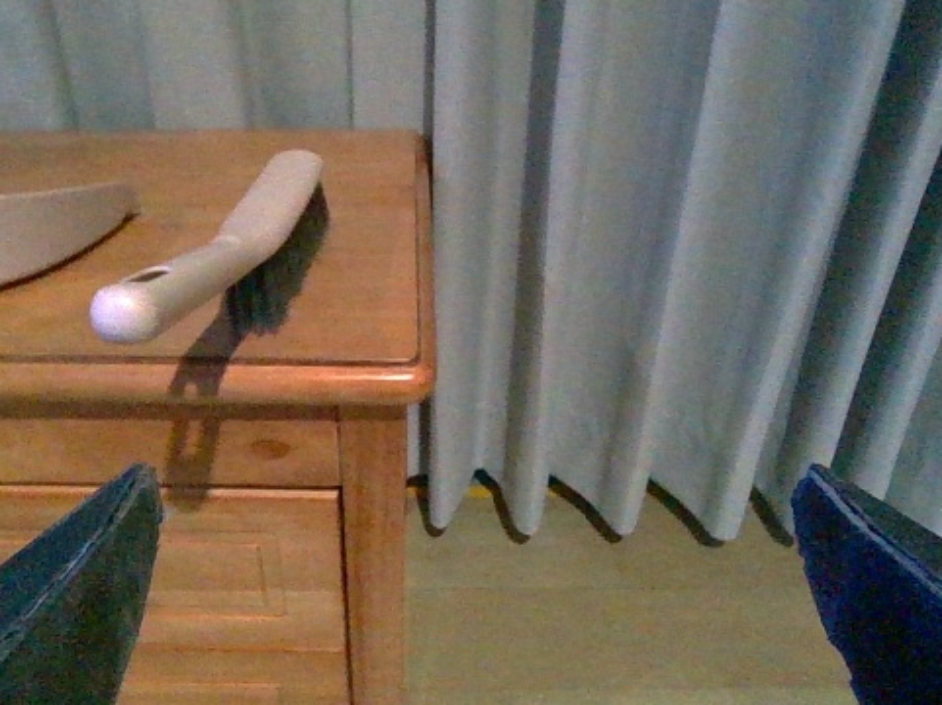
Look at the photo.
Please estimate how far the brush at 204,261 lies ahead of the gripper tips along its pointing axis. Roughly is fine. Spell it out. Two hundred fifty-one millimetres
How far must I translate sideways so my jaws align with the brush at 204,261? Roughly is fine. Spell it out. Left one hundred three millimetres
